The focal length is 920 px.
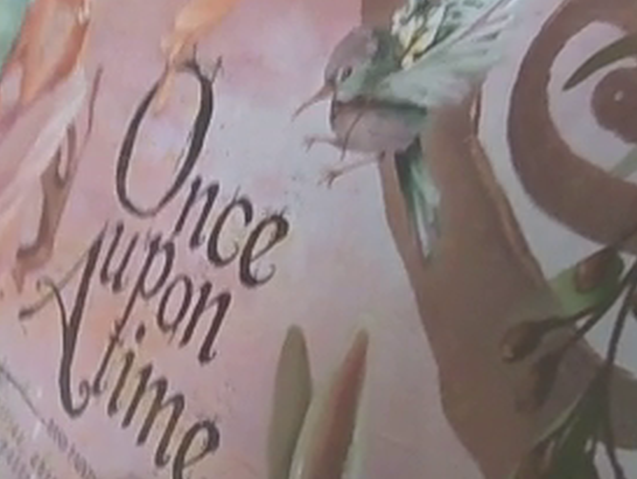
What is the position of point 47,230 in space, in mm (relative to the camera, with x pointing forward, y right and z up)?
(173, -50, 2)

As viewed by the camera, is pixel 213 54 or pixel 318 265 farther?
pixel 213 54

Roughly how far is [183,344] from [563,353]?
0.061 meters

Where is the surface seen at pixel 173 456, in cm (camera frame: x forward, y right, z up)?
(12.7, -2.0, -3.0)

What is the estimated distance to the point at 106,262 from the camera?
0.505 ft

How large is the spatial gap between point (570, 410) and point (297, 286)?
4.2 cm

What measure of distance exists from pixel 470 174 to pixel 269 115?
0.040 metres

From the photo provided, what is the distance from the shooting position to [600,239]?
8.9cm

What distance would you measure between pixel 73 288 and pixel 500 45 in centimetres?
9.0

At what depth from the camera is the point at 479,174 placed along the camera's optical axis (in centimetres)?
10.1

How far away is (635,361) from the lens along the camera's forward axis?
8.3 cm

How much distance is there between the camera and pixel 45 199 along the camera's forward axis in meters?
0.177

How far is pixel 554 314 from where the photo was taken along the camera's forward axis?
0.090 metres

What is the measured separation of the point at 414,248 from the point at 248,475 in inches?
1.42

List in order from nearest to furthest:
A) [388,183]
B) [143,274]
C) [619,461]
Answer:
[619,461], [388,183], [143,274]

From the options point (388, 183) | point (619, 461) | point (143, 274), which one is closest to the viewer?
point (619, 461)

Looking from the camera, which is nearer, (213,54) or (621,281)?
(621,281)

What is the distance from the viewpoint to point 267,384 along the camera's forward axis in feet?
0.386

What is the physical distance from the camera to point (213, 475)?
4.73 inches

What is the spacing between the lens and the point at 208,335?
128 millimetres

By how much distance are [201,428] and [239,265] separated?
2.3 cm

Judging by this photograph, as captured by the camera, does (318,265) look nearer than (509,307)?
No

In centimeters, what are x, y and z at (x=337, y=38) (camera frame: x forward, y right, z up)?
(12.5, 0.3, 2.7)
